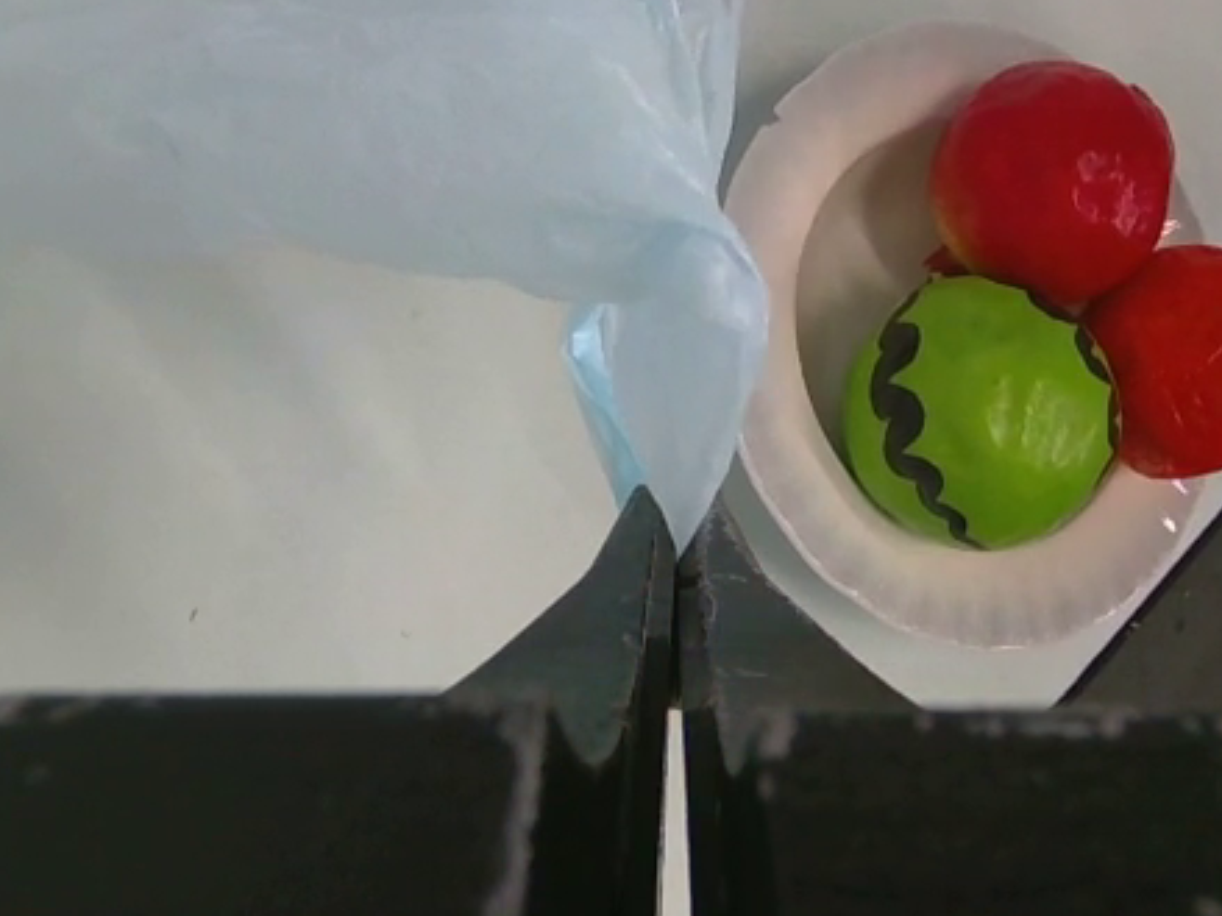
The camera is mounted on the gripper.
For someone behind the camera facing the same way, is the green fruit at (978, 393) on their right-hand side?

yes

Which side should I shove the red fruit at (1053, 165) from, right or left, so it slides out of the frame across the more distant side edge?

right

